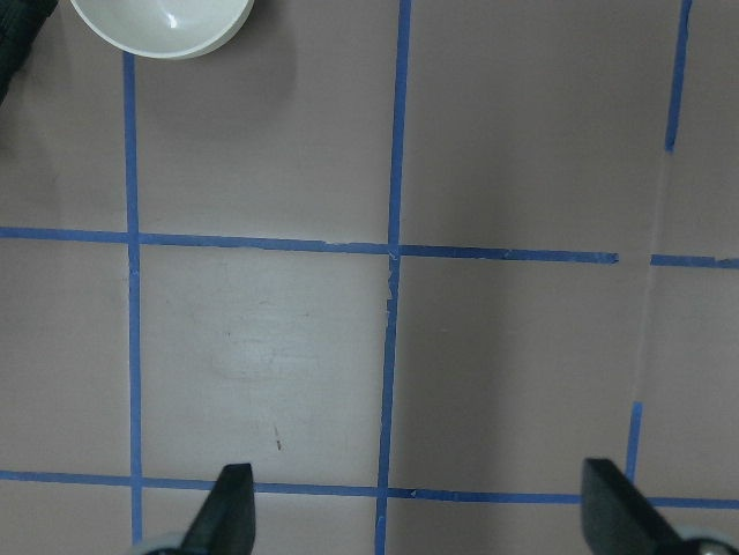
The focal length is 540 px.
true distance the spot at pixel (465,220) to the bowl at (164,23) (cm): 31
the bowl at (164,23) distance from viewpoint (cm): 46
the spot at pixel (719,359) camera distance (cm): 52
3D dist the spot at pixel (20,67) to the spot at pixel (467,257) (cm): 43
